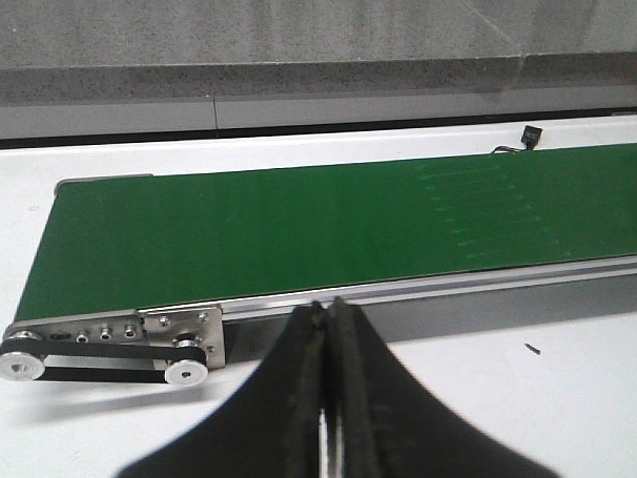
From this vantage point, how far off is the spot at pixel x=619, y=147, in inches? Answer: 20.2 in.
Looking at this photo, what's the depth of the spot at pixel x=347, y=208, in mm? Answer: 426 mm.
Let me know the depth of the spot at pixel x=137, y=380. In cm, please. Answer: 34.9 cm.
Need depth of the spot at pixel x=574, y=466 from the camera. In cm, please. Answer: 34.5 cm.
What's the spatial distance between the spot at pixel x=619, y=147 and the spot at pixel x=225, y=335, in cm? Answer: 42.3 cm.
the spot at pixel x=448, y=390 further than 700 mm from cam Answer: No.
